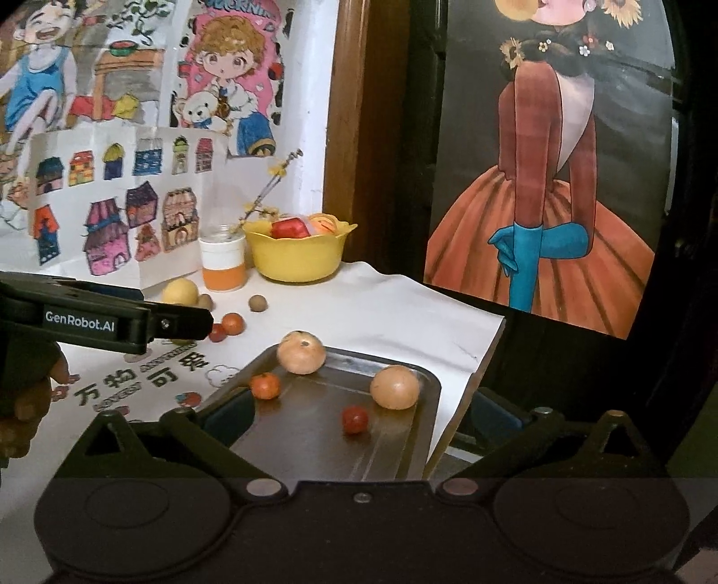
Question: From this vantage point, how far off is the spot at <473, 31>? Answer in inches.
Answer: 23.2

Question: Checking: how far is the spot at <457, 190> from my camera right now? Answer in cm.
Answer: 77.8

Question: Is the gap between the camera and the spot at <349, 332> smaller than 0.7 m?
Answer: Yes

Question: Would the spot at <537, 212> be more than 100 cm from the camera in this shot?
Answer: No

